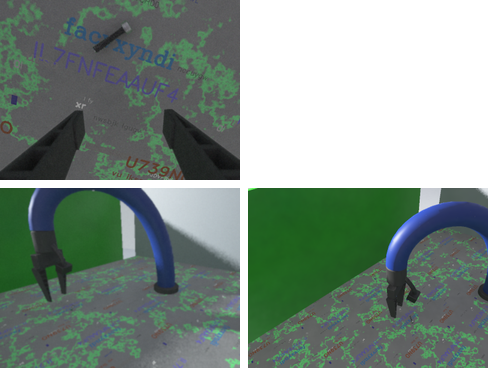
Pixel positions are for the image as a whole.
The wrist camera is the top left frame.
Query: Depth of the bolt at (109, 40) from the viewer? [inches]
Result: approx. 4.4 inches
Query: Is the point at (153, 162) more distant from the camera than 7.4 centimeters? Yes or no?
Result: yes
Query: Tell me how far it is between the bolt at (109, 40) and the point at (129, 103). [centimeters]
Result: approx. 5.6 centimeters
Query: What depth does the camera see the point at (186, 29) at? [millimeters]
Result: approx. 116 millimeters
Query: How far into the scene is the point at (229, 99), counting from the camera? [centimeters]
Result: approx. 13.3 centimeters
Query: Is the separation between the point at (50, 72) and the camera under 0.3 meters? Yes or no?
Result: yes
